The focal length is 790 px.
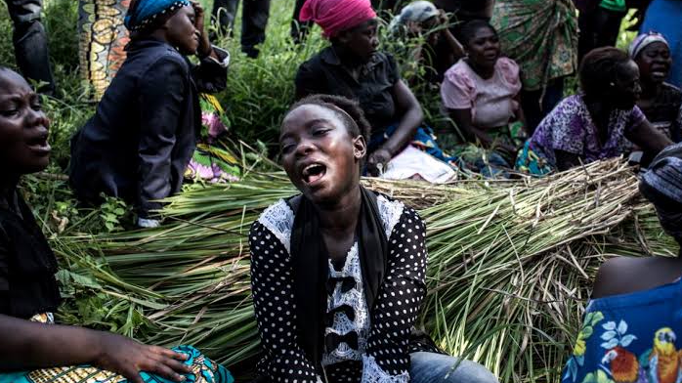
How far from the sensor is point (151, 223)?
3.35m

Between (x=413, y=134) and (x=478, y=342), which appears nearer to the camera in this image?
(x=478, y=342)

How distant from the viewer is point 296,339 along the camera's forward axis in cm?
224

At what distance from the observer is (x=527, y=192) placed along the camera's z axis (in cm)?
329

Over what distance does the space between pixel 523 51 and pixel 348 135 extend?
3.38m

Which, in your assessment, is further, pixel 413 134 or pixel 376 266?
pixel 413 134

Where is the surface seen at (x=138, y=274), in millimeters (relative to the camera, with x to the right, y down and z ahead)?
(-788, 321, 3072)

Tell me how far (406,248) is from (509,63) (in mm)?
3245

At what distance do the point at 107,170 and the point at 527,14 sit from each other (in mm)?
3192

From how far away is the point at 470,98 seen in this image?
492 centimetres

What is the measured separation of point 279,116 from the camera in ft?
14.9

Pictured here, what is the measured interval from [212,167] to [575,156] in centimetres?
191

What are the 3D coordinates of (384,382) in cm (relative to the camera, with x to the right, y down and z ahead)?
(12, 52, 214)

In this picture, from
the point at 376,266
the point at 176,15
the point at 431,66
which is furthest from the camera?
the point at 431,66

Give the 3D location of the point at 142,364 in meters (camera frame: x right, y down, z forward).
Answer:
(-0.51, 0.45, 2.04)

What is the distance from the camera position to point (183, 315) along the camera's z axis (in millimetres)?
2832

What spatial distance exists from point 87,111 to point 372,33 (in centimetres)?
165

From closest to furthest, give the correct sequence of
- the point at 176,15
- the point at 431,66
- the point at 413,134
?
the point at 176,15 → the point at 413,134 → the point at 431,66

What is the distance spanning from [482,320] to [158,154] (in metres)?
1.56

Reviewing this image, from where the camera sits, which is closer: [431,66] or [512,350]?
[512,350]

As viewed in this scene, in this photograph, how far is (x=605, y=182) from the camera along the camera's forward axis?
3376 mm

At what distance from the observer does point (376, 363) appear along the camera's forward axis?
7.17 feet

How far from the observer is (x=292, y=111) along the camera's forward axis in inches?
92.1
